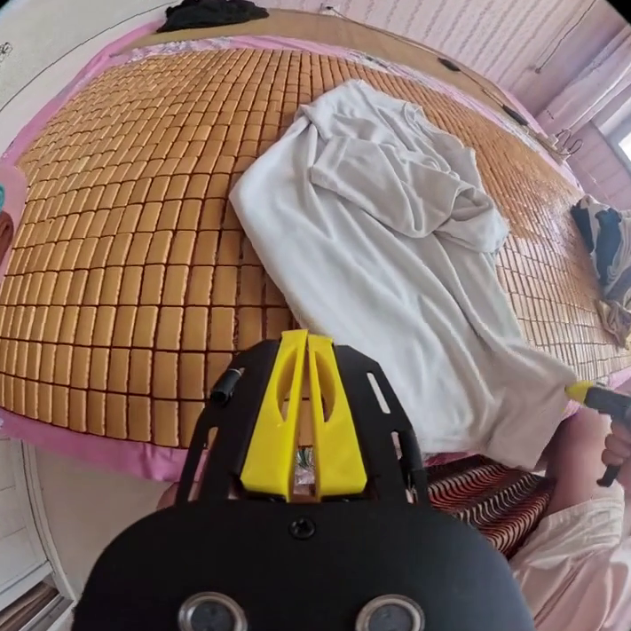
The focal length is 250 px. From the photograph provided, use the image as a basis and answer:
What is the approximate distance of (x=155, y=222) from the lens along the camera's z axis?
24.3 centimetres

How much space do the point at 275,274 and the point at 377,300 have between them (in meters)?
0.105

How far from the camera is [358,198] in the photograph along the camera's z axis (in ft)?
0.919

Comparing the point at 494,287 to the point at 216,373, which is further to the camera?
the point at 494,287

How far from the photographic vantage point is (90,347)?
0.635 ft

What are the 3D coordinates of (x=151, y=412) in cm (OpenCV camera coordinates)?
(-15.2, 8.7, 19.0)

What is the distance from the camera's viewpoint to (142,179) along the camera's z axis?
257mm

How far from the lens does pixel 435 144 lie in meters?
0.403

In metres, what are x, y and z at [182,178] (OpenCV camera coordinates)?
(-0.168, -0.176, 0.265)

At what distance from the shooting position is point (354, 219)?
27.7 cm

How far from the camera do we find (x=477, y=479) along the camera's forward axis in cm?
37.6

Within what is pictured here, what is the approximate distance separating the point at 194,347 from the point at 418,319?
229mm

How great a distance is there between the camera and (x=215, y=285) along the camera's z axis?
236mm

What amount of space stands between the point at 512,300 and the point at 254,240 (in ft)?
1.268

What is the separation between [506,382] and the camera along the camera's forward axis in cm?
26.7

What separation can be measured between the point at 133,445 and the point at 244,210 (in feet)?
0.858

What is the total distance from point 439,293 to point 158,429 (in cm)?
32.9

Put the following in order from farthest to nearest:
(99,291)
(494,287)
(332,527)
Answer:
(494,287), (99,291), (332,527)

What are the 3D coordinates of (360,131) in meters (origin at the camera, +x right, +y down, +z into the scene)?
(0.072, -0.294, 0.336)

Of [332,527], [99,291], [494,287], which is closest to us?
[332,527]

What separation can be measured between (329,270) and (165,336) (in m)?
0.173

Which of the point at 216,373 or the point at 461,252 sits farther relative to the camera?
the point at 461,252

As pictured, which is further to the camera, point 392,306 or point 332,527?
point 392,306
